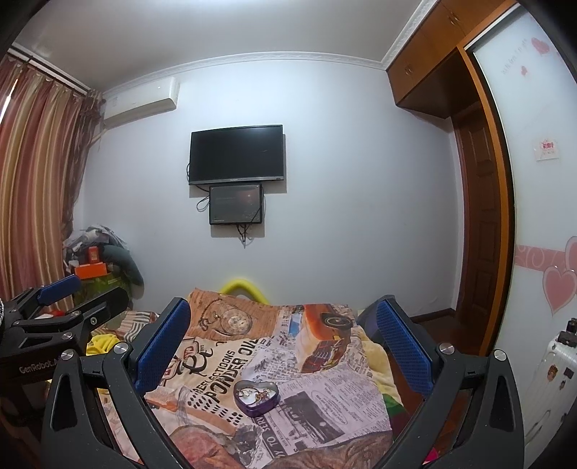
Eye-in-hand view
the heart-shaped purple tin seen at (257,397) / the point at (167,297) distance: 1.60 m
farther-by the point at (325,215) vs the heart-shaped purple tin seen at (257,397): 1.27 m
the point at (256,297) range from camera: 1.66 m
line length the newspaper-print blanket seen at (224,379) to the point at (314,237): 1.33 m
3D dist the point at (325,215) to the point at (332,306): 0.84 m
